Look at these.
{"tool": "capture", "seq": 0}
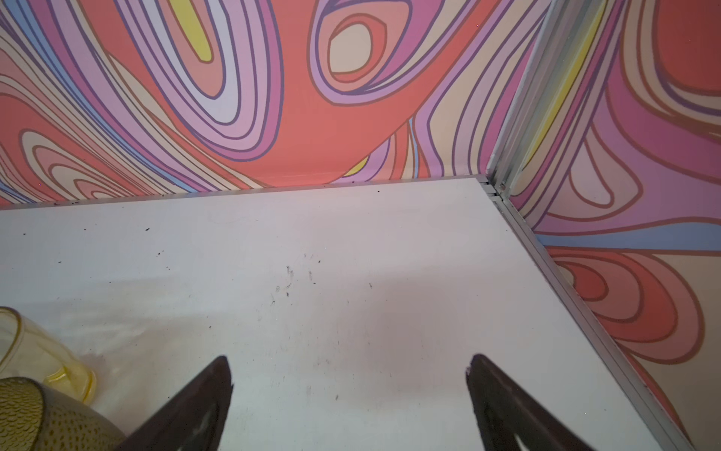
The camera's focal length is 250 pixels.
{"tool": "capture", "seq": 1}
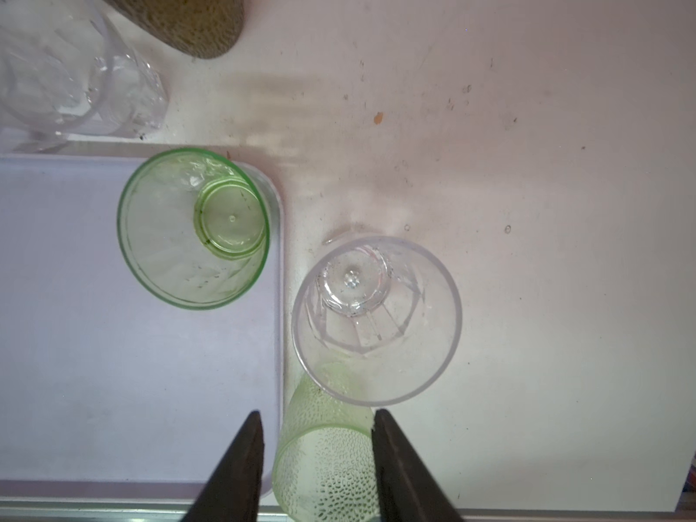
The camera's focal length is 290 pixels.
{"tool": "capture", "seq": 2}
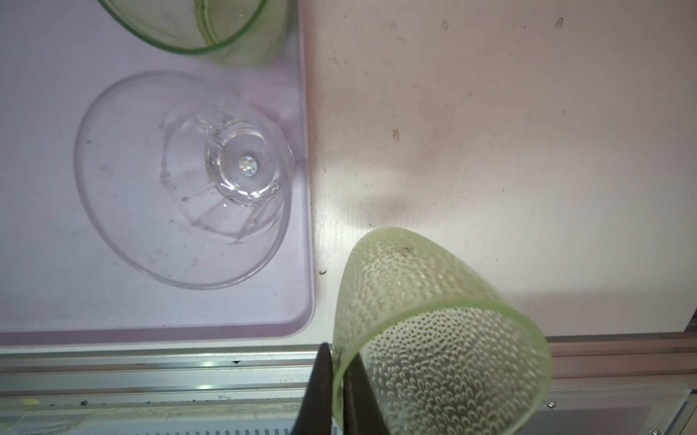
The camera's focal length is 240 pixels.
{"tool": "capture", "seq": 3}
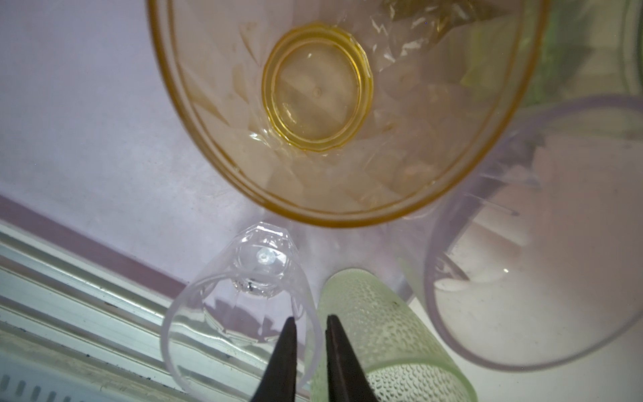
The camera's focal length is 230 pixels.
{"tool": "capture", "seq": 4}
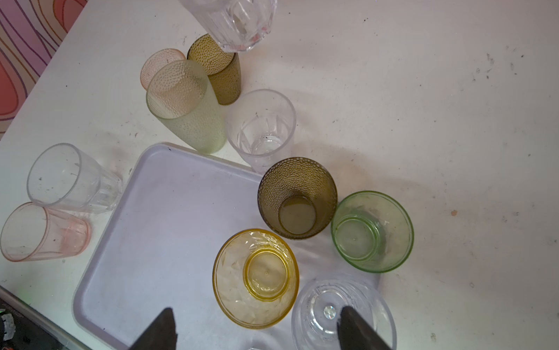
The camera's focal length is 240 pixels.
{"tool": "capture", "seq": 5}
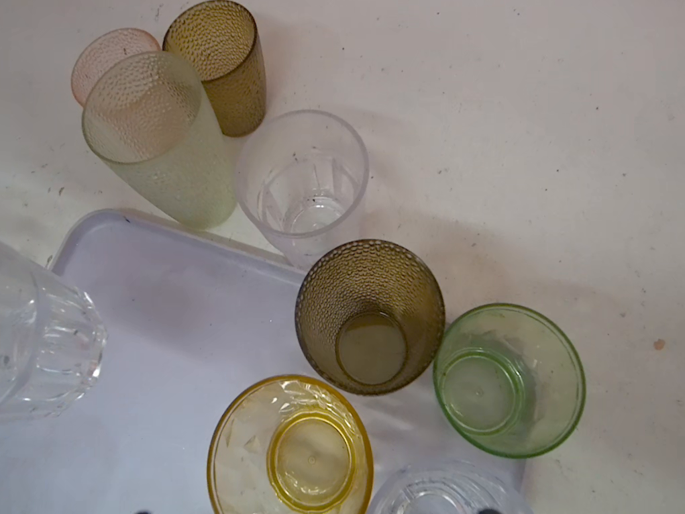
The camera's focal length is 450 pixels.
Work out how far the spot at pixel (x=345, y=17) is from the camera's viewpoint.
436 mm
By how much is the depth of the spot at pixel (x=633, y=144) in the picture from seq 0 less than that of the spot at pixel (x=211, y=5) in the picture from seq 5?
93 mm
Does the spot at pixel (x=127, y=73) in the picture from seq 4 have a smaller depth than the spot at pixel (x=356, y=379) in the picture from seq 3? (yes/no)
no
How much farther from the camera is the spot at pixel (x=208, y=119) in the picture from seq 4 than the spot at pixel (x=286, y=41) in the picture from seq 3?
165 mm
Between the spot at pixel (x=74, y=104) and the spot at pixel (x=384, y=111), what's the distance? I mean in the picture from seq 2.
213 mm
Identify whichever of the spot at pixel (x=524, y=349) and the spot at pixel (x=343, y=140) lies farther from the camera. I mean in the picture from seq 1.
the spot at pixel (x=524, y=349)
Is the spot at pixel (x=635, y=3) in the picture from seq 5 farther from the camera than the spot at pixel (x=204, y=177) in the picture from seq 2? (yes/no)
yes
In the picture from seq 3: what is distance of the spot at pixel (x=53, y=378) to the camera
176 mm
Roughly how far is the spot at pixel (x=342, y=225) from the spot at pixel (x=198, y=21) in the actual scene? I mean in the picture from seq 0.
298 mm
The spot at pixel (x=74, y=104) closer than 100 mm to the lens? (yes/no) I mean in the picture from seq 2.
no
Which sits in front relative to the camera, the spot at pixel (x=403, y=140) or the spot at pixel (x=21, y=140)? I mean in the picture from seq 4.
the spot at pixel (x=403, y=140)
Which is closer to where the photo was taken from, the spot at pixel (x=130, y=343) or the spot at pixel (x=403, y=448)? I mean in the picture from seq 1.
the spot at pixel (x=403, y=448)
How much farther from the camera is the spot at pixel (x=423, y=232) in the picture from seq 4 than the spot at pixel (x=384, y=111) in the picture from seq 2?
131 mm
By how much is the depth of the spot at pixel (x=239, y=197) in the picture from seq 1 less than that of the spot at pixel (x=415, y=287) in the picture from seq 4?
87 mm
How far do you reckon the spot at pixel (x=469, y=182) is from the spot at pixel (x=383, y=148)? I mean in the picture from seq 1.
69 mm
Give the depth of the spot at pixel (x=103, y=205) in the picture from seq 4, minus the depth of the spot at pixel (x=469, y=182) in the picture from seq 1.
103 mm
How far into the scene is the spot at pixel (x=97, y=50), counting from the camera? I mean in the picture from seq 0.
325 mm
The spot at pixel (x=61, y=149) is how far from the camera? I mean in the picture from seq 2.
175 mm
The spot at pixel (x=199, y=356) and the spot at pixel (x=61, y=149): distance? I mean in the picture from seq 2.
197 mm
